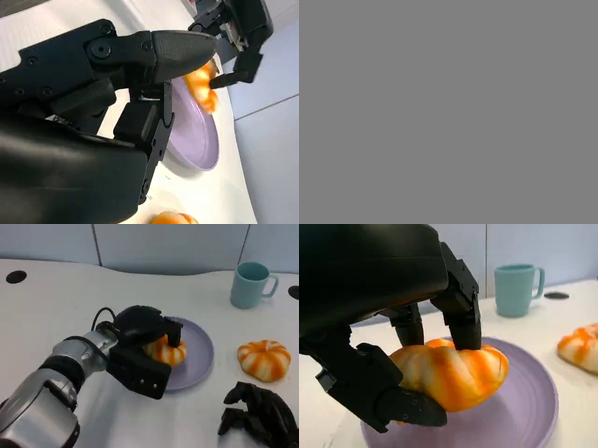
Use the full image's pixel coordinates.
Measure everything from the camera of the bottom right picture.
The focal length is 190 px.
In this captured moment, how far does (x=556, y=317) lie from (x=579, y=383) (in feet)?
0.578

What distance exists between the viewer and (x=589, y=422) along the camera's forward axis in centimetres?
17.3

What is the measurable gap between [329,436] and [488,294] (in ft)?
1.436

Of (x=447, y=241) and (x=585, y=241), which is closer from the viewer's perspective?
(x=447, y=241)

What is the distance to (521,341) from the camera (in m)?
0.301

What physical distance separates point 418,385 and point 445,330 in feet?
0.809

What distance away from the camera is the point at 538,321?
35.0cm

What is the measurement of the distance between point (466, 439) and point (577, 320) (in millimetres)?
305

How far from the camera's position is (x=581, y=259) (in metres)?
0.506

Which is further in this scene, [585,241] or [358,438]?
[585,241]

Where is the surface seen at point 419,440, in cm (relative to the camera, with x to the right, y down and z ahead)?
(-2.9, 9.8, 17.1)

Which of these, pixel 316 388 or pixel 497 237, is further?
pixel 497 237

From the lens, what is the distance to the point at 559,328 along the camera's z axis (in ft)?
1.055

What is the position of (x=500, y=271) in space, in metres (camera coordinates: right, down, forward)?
(0.092, -0.120, 0.337)

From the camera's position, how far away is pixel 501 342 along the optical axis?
0.817 ft

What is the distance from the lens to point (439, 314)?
0.428 meters

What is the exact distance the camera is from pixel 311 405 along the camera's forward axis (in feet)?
0.753
